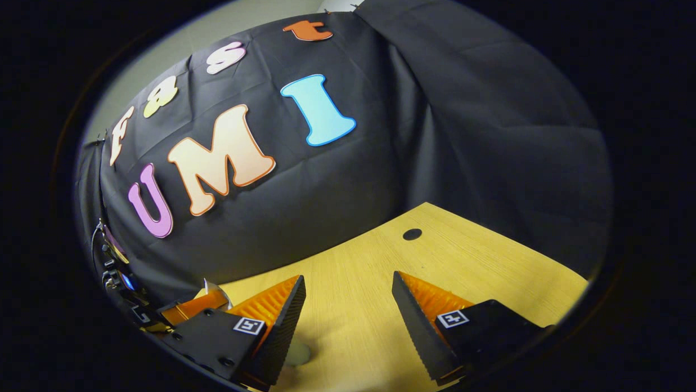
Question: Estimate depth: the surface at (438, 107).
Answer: About 53.6 centimeters.

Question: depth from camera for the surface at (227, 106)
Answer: About 46.4 centimeters.

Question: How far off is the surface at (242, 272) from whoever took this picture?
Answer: About 53.8 centimeters.

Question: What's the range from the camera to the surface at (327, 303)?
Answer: About 31.7 centimeters.

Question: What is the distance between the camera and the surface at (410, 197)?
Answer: About 59.7 centimeters.

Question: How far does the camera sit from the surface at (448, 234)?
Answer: About 37.0 centimeters.

